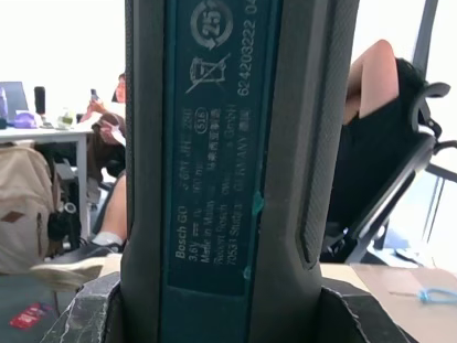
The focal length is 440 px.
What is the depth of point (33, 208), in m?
1.256
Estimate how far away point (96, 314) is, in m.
0.073
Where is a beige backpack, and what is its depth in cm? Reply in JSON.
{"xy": [9, 223], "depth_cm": 124.0}
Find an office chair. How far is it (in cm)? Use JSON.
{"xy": [423, 140], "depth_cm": 111.3}
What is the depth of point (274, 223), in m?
0.066
